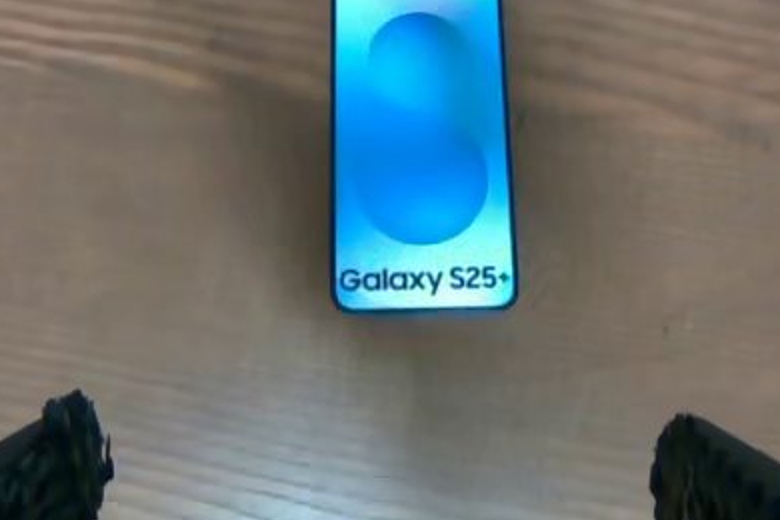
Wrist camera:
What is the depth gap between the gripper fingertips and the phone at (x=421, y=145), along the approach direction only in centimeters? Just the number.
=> 18.6
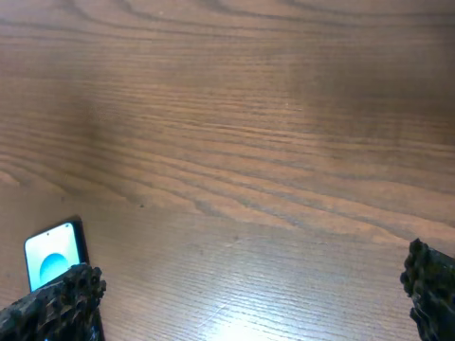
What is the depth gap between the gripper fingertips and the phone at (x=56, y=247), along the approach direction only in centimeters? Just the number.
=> 19.6
